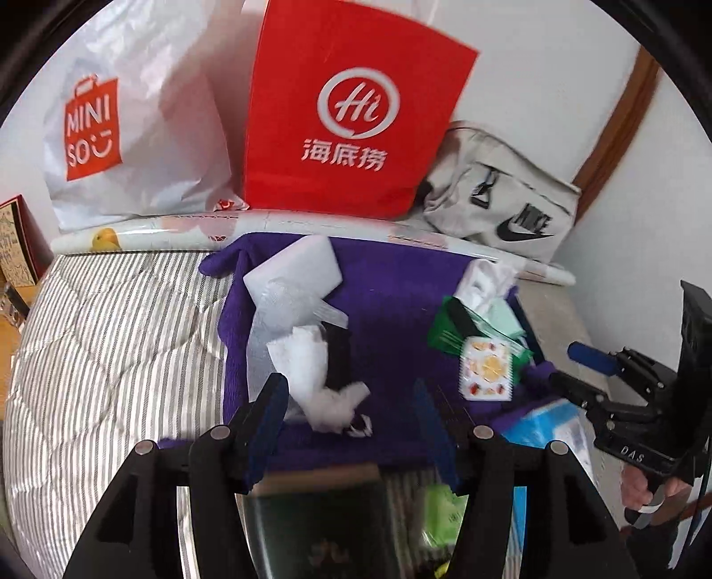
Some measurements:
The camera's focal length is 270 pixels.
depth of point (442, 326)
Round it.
The camera is 26 cm from point (442, 326).
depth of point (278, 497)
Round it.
The camera is 11 cm from point (278, 497).
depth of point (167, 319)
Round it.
The camera is 21 cm from point (167, 319).
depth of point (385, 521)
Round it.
The camera is 12 cm from point (385, 521).
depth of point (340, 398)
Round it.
The camera is 18 cm from point (340, 398).
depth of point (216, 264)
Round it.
The camera is 23 cm from point (216, 264).
